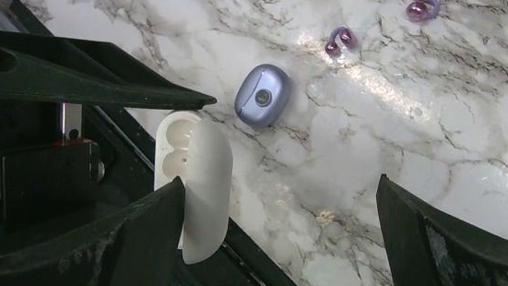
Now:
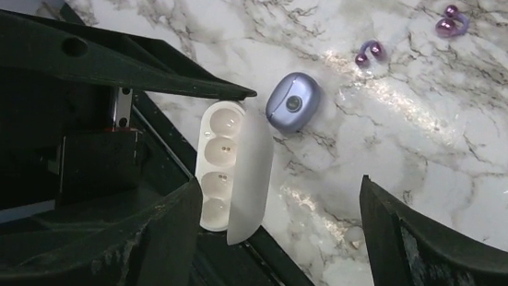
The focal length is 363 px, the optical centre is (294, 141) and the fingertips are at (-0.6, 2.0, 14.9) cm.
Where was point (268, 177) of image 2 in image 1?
[228, 186]
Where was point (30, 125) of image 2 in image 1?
out of view
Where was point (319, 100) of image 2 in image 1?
[290, 92]
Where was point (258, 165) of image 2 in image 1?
[215, 175]
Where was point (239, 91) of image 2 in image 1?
[195, 100]
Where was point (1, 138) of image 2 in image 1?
out of view
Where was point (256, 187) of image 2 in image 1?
[214, 199]
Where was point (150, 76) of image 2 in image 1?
[94, 88]
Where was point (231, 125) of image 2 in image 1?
[190, 135]
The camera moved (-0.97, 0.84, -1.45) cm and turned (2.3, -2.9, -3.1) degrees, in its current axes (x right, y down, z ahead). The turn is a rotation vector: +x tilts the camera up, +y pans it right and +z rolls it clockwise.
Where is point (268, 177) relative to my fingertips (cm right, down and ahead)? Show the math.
Same point in image 1: (228, 186)
Lens distortion: small
With the camera's turn undone = (228, 186) rotated by (-2.3, 2.9, 3.1) degrees = (244, 197)
Parallax in x = 244 - 268 = -24 px
Pixels from centre = 244 - 294 = -50 px
Depth = (focal length * move right - pixels from centre * move ahead) / parallax = (363 * (-0.97) - (-50) * (-1.45)) / (-24) = (-352.11 - 72.5) / (-24) = -424.61 / (-24) = 17.7 cm
Right of the camera = (x - centre x) * depth / focal length = (268 - 294) * 17.7 / 363 = -1.3 cm
Down from the camera = (y - centre y) * depth / focal length = (177 - 141) * 17.7 / 363 = 1.8 cm
From the fingertips = (right, down, depth) - fingertips = (-1.3, 1.8, 17.7) - (-0.6, 2.0, 14.9) = (-0.7, -0.2, 2.8) cm
Between the fingers? no
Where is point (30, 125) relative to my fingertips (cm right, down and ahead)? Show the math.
Same point in image 1: out of view, so can't triangulate
Depth ≈ 16.7 cm
Right of the camera ≈ -12.3 cm
Down from the camera ≈ -0.7 cm
From the fingertips = (right, down, depth) - fingertips = (-12.3, -0.7, 16.7) - (-0.6, 2.0, 14.9) = (-11.7, -2.7, 1.8) cm
Between the fingers? no
